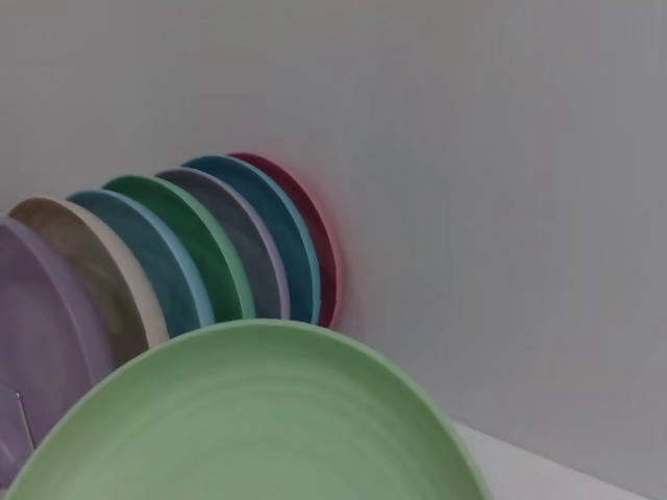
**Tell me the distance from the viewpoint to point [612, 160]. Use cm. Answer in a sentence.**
Point [612, 160] is at a depth of 36.2 cm.

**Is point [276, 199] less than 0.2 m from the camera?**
No

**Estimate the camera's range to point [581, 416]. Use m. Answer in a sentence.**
Point [581, 416] appears at a camera distance of 0.425 m.

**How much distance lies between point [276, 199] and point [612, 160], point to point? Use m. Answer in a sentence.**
From point [276, 199] to point [612, 160] it is 0.222 m.

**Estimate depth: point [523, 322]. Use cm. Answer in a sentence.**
The depth of point [523, 322] is 42.7 cm.

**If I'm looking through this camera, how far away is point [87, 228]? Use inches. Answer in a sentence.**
Relative to the camera, point [87, 228] sits at a depth of 15.0 in.

